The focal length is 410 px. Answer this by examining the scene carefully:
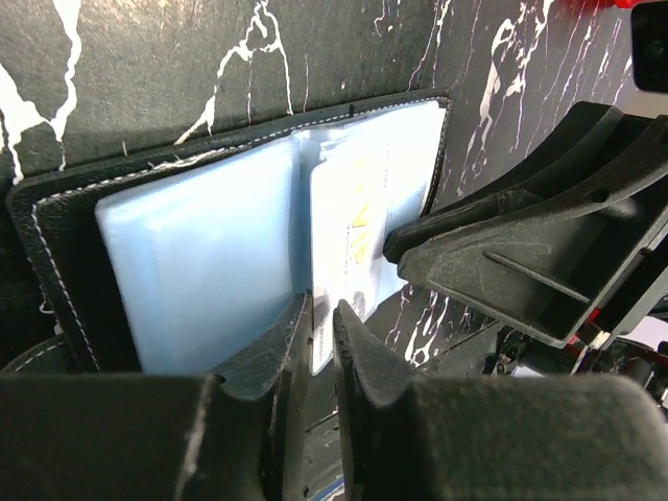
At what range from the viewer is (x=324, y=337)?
16.3cm

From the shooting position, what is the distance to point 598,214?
6.33 inches

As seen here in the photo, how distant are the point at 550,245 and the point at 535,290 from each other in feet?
0.07

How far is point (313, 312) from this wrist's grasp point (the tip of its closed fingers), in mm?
4

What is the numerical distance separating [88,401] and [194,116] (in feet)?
0.29

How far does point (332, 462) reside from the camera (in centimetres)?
25.3

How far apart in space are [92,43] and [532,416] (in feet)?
0.33

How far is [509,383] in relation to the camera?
0.03 m

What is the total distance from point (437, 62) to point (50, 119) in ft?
0.48

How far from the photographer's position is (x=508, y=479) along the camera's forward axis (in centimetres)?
2.9

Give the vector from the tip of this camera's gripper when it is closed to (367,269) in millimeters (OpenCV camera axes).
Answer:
(19, -12, 24)

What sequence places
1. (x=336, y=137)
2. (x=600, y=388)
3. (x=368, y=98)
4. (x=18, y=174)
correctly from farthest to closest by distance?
(x=368, y=98) > (x=336, y=137) > (x=18, y=174) > (x=600, y=388)

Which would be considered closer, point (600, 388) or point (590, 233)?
point (600, 388)

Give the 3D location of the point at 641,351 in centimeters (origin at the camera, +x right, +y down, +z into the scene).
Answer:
(31.5, 9.8, 40.4)

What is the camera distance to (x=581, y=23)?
0.888ft

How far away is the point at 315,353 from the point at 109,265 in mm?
85

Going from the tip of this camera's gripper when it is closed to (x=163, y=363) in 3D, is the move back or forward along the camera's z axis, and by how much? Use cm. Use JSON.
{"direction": "back", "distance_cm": 3.3}

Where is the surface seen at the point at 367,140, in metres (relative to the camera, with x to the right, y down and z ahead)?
(0.014, -0.038, 0.139)

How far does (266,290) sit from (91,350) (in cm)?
5.3

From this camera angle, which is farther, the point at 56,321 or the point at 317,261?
the point at 317,261

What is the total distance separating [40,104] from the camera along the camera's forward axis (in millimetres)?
83

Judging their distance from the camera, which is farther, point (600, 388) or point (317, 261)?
point (317, 261)

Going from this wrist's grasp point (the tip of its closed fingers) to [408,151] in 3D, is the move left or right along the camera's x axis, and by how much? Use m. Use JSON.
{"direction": "right", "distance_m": 0.034}

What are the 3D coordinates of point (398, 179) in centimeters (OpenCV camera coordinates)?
(2.9, -3.0, 16.5)

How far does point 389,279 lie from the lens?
19.3 cm

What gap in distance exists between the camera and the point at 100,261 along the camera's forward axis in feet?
0.34

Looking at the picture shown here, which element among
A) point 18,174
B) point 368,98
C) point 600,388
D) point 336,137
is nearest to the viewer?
point 600,388
